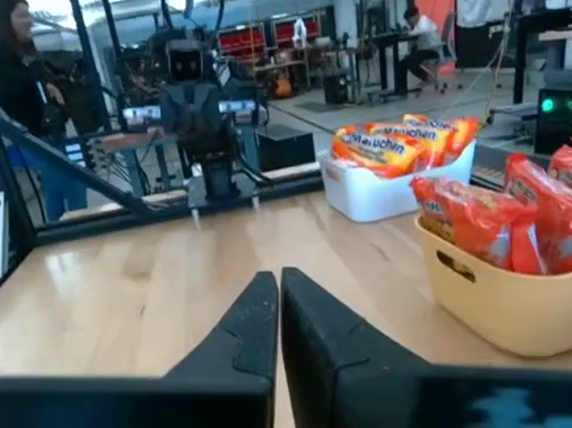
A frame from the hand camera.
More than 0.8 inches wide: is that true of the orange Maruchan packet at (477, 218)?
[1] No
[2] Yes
2
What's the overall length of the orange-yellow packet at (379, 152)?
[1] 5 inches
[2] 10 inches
1
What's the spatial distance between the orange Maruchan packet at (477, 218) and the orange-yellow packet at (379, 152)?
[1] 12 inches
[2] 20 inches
1
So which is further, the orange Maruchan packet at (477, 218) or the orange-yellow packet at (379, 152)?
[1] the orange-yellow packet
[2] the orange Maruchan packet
1
